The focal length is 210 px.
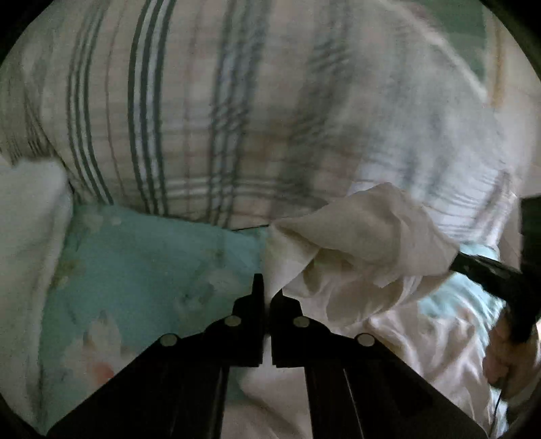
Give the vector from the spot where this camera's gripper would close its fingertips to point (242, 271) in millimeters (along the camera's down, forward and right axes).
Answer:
(13, 87, -25)

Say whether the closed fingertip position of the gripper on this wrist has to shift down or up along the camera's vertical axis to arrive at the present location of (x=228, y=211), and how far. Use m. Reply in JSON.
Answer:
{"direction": "up", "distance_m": 0.052}

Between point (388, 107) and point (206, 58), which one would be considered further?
point (388, 107)

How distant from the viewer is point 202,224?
0.233m

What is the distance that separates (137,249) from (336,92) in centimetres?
24.5

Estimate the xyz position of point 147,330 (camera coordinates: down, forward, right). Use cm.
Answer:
(9.4, 15.1, -10.8)

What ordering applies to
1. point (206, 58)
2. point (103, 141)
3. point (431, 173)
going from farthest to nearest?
point (431, 173) > point (103, 141) > point (206, 58)

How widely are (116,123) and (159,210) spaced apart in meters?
0.107

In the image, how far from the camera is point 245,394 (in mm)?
137

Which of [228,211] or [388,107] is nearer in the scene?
[388,107]

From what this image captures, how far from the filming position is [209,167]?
0.186 metres

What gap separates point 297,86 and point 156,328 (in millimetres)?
243

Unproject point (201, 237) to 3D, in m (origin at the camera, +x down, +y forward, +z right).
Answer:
(0.012, 0.224, -0.072)

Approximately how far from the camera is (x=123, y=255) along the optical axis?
182 mm

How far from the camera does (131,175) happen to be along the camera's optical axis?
0.552 ft

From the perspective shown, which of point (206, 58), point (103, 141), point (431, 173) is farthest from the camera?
point (431, 173)

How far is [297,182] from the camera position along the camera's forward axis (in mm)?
213

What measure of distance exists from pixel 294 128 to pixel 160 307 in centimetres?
20.5

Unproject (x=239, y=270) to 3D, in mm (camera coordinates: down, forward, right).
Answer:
(47, 218, -28)

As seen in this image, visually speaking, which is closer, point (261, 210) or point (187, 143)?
point (187, 143)

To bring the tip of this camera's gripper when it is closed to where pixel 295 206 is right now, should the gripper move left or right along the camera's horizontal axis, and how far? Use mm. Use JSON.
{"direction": "right", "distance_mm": 33}

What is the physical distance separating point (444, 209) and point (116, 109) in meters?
0.464

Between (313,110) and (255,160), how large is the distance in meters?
0.072

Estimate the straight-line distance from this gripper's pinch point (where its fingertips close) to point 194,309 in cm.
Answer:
9.6

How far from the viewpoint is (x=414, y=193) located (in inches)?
8.93

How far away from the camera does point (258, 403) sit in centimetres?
13.5

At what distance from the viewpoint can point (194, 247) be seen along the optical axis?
0.706 ft
